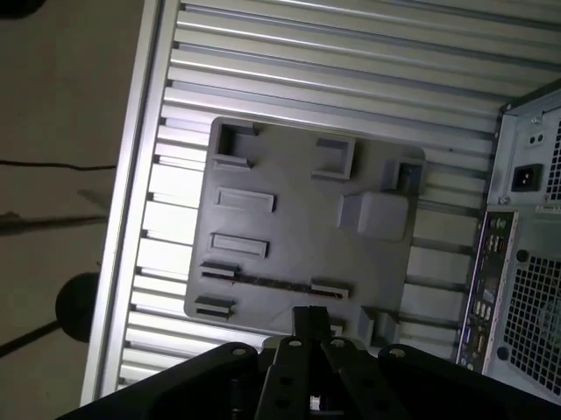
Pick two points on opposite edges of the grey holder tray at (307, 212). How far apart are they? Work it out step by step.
Real size ~ 21.6 cm
Edges: (198, 217), (410, 250)
Size in the image = sqrt((410 - 198)**2 + (250 - 217)**2) = 215 px
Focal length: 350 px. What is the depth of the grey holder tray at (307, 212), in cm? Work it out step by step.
Depth = focal length * real size / size in the image = 350 * 21.6 / 215 = 35.2 cm
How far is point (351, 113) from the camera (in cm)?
35.2
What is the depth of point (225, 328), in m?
0.36
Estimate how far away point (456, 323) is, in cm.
35.4
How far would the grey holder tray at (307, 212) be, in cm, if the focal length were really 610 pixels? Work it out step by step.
Depth = focal length * real size / size in the image = 610 * 21.6 / 215 = 61.3 cm
